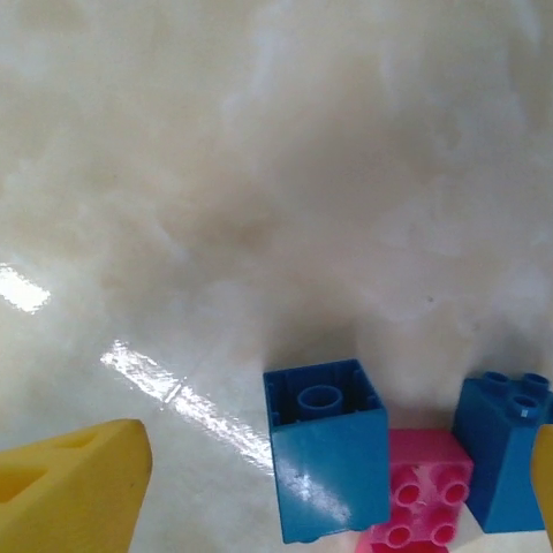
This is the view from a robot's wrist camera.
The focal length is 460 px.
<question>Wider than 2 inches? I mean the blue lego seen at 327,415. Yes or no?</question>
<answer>No</answer>
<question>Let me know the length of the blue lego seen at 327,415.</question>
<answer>1.9 inches</answer>
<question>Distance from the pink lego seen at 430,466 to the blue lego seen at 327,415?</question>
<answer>1.7 inches</answer>
